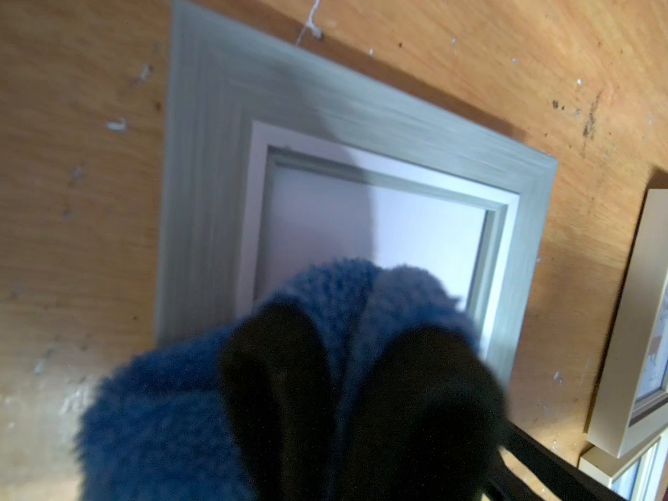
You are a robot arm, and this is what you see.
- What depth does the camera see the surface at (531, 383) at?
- I'd estimate 7.2 in.
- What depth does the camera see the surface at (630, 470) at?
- I'd estimate 10.9 in.
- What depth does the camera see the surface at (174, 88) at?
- I'd estimate 2.7 in.
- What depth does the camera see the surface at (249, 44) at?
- I'd estimate 2.9 in.
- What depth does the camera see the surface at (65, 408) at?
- I'd estimate 2.9 in.
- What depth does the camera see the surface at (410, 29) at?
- I'd estimate 3.9 in.
